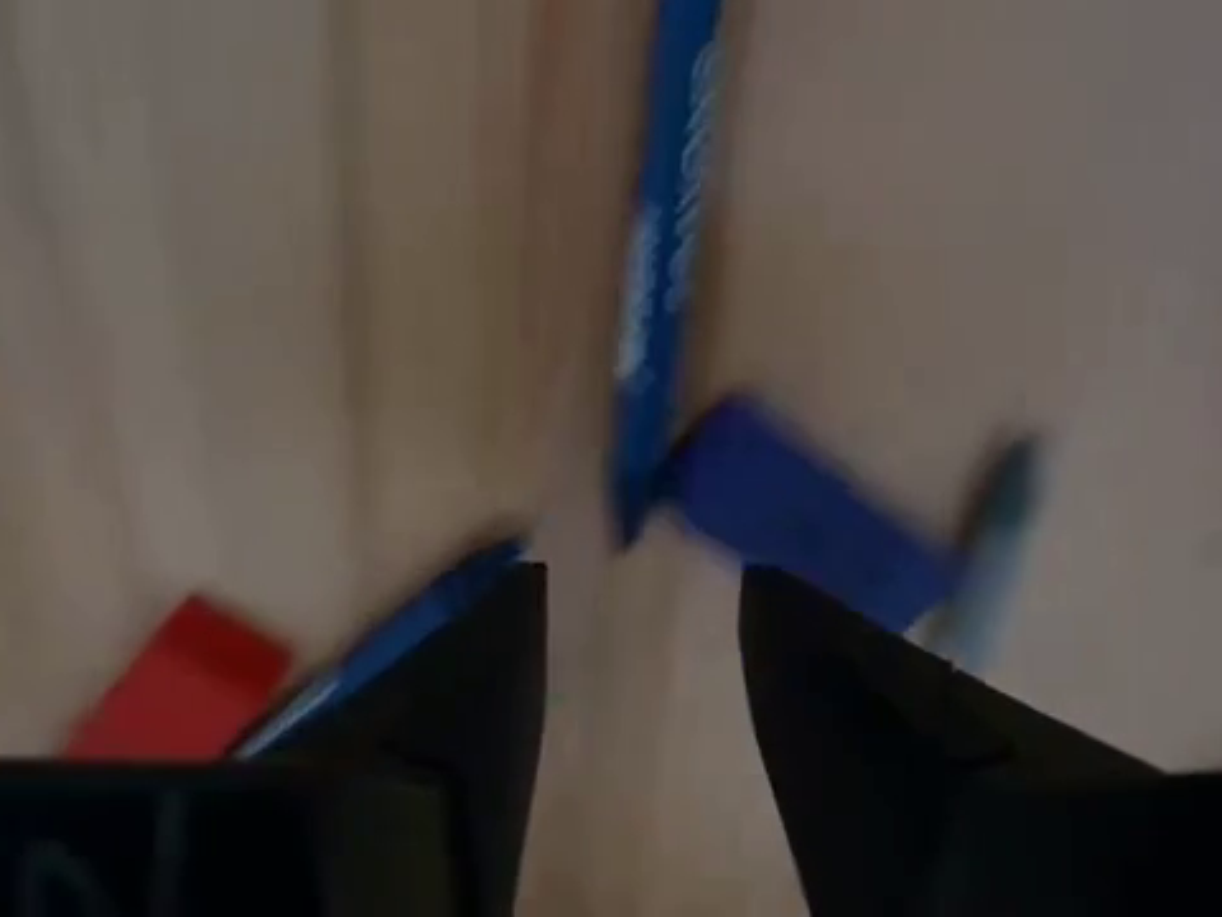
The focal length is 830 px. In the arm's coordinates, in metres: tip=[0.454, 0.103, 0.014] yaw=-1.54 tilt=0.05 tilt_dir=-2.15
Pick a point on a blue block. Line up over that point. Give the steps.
Blue block: at (808, 510)
Going straight down, the gripper lands at: (642, 537)
Error right in the image ≈ 0.026 m
Error up in the image ≈ 0.005 m
Image right, in the arm's axes = (cos(yaw), sin(yaw)) = (cos(-1.54), sin(-1.54)) = (0.031, -1.000)
Image up, in the arm's axes = (-sin(yaw), cos(yaw)) = (1.000, 0.031)
Move = error right · image right + error up · image up = 0.026 · (0.031, -1.000) + 0.005 · (1.000, 0.031) = (0.006, -0.026) m
Goal = tip + move = (0.454, 0.103) + (0.006, -0.026) = (0.460, 0.077) m
Length of the move = √(0.006² + (-0.026)²) = 0.027 m
Lined up before the move (within 0.02 m)? 0.027 ≥ 0.02, so no
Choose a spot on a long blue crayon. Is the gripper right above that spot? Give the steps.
Long blue crayon: at (670, 255)
Going straight down, the gripper lands at: (642, 537)
Error right in the image ≈ 0.002 m
Error up in the image ≈ 0.044 m
Image right, in the arm's axes = (cos(yaw), sin(yaw)) = (cos(-1.54), sin(-1.54)) = (0.031, -1.000)
Image up, in the arm's axes = (-sin(yaw), cos(yaw)) = (1.000, 0.031)
Move = error right · image right + error up · image up = 0.002 · (0.031, -1.000) + 0.044 · (1.000, 0.031) = (0.044, -0.001) m
Goal = tip + move = (0.454, 0.103) + (0.044, -0.001) = (0.498, 0.102) m
Length of the move = √(0.044² + (-0.001)²) = 0.044 m
Lined up (within 0.02 m)? 0.044 ≥ 0.02, so no
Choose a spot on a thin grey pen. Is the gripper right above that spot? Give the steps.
Thin grey pen: at (989, 551)
Going straight down, the gripper lands at: (642, 537)
Error right in the image ≈ 0.060 m
Error up in the image ≈ -0.006 m
Image right, in the arm's axes = (cos(yaw), sin(yaw)) = (cos(-1.54), sin(-1.54)) = (0.031, -1.000)
Image up, in the arm's axes = (-sin(yaw), cos(yaw)) = (1.000, 0.031)
Move = error right · image right + error up · image up = 0.060 · (0.031, -1.000) + (-0.006) · (1.000, 0.031) = (-0.004, -0.060) m
Goal = tip + move = (0.454, 0.103) + (-0.004, -0.060) = (0.450, 0.043) m
Length of the move = √((-0.004)² + (-0.060)²) = 0.060 m
Lined up (within 0.02 m)? 0.060 ≥ 0.02, so no
